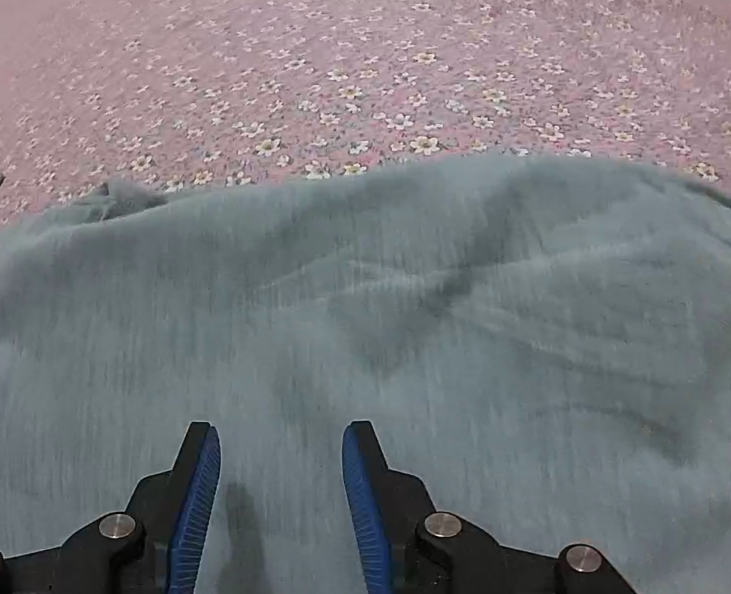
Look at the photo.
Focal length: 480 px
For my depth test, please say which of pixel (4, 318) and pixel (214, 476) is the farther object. pixel (4, 318)
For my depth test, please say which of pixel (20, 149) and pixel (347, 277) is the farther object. pixel (20, 149)
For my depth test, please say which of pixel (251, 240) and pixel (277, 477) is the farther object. pixel (251, 240)
